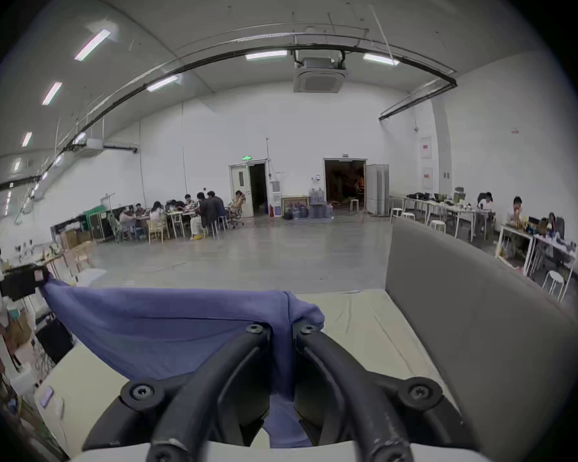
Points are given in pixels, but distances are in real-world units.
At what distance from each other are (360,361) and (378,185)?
609.4cm

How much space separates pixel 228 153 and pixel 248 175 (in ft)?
3.885

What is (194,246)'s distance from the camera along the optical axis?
397.1 centimetres

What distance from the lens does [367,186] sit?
636.1cm

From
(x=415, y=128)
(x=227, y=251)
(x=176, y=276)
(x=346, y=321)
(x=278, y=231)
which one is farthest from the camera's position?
(x=415, y=128)

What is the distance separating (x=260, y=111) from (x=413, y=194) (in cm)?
592.8

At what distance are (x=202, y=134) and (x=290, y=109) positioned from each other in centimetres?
352.4

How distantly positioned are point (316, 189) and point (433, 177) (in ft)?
15.278

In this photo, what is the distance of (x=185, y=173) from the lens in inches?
256.35

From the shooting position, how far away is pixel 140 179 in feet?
21.199

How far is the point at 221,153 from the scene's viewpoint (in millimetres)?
6361

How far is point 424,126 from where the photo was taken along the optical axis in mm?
5322

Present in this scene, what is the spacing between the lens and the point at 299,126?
6.119 meters

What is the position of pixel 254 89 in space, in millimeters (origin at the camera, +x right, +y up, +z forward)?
(-1236, 5442, 5685)

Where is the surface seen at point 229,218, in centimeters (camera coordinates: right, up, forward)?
(-181.8, 39.6, 550.3)

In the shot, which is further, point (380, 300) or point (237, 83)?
point (237, 83)

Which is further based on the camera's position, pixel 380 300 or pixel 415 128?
pixel 415 128

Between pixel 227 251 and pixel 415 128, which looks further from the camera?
pixel 415 128

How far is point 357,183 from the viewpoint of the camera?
7038 millimetres

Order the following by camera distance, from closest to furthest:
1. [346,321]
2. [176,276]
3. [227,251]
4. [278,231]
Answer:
[346,321], [176,276], [227,251], [278,231]

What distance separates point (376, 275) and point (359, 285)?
392 mm

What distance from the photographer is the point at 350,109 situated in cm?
588.5

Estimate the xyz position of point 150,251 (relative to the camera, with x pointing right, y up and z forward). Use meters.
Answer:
(-3.532, -0.482, 3.833)
